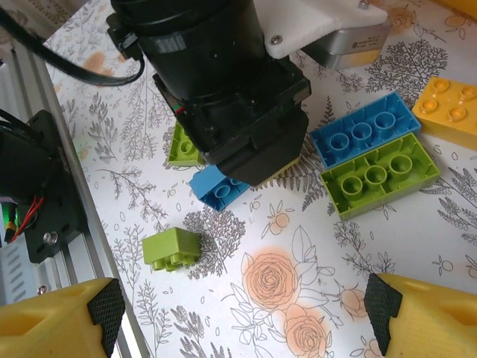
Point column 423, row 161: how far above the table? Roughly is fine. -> about 0.02 metres
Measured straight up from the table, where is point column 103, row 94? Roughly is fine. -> about 0.00 metres
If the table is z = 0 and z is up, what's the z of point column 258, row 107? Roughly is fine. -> about 0.10 metres
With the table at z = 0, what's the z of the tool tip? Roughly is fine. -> about 0.12 metres
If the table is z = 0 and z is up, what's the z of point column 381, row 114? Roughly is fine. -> about 0.02 metres
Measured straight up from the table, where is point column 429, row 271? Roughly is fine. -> about 0.00 metres
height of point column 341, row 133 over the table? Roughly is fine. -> about 0.02 metres
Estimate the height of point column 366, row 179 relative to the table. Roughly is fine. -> about 0.02 metres
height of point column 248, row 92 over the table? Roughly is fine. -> about 0.10 metres
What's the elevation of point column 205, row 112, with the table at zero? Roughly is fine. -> about 0.11 metres
